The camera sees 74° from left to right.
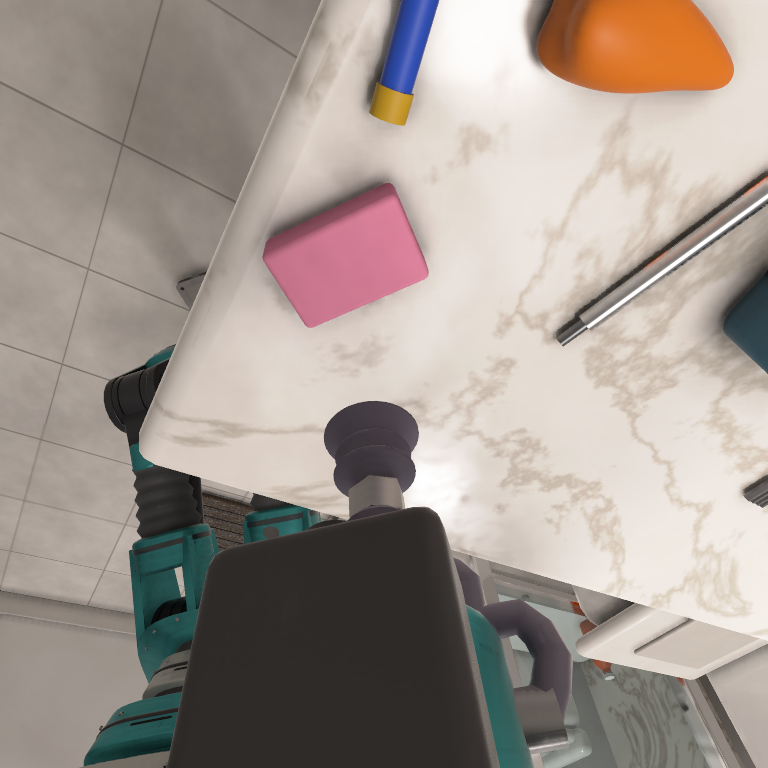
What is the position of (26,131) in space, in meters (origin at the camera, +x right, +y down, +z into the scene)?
(-0.674, -0.476, 0.967)

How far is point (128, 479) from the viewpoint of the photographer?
1582mm

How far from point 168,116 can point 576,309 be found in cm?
99.3

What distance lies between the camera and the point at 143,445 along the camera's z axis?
0.972ft

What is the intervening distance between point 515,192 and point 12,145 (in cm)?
114.4

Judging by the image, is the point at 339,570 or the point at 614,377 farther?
the point at 614,377

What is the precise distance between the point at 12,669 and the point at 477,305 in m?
2.247

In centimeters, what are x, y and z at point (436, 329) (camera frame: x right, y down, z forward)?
(2.6, -2.7, 25.7)

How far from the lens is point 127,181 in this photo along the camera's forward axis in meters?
1.038

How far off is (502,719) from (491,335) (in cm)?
20.6

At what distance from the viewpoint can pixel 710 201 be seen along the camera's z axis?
226 mm

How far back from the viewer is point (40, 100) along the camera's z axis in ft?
3.076

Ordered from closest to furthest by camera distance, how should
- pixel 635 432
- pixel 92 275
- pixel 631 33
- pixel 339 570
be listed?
pixel 339 570 < pixel 631 33 < pixel 635 432 < pixel 92 275

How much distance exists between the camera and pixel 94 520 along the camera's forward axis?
5.546 ft

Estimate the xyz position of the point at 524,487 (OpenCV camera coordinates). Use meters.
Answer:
(0.094, 0.069, 0.343)

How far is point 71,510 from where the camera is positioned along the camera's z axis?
5.413ft

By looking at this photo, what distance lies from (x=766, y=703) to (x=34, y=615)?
7.863ft

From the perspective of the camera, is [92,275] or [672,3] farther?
[92,275]

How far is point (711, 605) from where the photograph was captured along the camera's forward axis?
1.566 ft

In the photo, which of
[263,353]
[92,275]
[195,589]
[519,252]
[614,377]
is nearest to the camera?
[519,252]

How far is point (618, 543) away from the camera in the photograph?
39.6 centimetres

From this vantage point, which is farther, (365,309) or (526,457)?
(526,457)

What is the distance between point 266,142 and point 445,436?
0.183 m
